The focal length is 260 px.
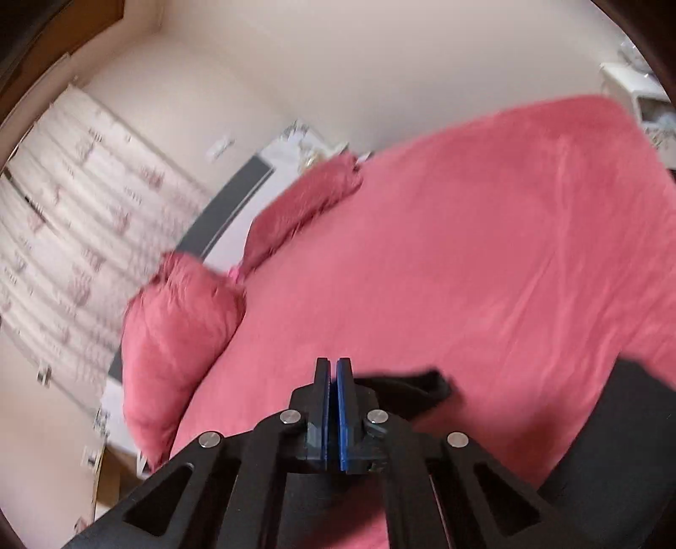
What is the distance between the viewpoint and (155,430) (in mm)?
756

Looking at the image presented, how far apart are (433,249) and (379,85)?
1.440 m

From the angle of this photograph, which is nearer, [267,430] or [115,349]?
[267,430]

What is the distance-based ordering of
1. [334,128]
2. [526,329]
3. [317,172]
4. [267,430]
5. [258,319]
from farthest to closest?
1. [334,128]
2. [317,172]
3. [258,319]
4. [526,329]
5. [267,430]

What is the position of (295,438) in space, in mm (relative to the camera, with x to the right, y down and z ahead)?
(-12, 48, 75)

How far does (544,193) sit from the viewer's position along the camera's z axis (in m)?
0.294

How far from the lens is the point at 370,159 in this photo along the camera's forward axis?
103.9cm

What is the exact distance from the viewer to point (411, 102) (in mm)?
1205

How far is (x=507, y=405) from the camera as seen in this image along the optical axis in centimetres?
20.2

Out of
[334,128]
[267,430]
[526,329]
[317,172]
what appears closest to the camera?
[267,430]

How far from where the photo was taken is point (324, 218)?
948 mm

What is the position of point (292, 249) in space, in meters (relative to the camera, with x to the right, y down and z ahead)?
(-0.161, -0.166, 0.995)

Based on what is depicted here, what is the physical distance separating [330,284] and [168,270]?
1166 mm

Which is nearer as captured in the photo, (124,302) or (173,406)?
(173,406)

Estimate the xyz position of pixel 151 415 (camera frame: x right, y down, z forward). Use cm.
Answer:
(-72.7, 49.0, 75.7)

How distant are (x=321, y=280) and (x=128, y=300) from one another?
1517mm

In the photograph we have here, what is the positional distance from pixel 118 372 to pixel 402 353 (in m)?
1.903

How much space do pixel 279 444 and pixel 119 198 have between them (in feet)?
6.491

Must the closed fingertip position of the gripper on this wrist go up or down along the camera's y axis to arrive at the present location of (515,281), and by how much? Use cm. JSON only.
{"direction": "up", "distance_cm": 5.1}

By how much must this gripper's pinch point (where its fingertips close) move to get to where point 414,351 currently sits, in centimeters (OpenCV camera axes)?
(10.9, 4.5, 20.6)

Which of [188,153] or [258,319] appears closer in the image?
[258,319]

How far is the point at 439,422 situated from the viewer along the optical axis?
24.6 centimetres

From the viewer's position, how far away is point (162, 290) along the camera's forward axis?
1060mm

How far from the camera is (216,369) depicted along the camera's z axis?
82.7 centimetres

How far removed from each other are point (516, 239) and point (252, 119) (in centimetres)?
223.9

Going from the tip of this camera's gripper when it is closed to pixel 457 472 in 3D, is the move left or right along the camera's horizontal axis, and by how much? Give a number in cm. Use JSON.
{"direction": "right", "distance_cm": 3.4}

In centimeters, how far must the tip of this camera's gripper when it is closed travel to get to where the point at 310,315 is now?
46.4
